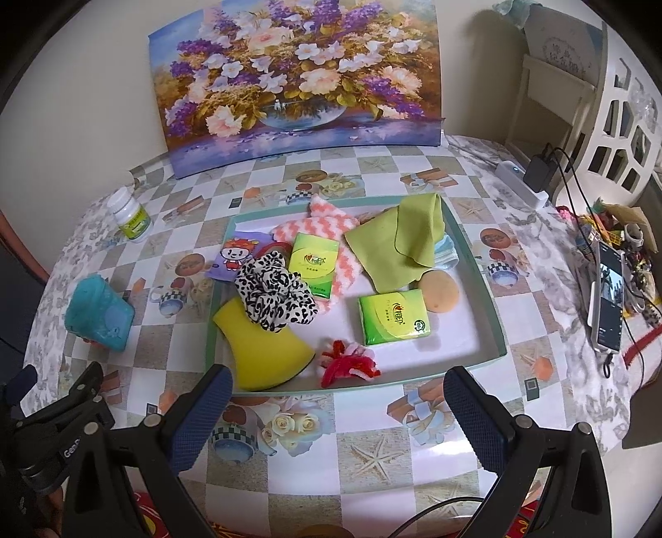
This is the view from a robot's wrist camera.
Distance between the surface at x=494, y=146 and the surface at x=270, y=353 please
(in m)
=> 0.655 metres.
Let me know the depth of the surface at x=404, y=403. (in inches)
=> 8.5 inches.
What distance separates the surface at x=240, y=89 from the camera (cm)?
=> 34.9 centimetres.
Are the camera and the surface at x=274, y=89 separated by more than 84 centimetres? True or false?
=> False.
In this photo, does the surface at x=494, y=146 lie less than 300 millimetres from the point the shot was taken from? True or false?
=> False.
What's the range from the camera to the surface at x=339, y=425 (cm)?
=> 21.0 centimetres.
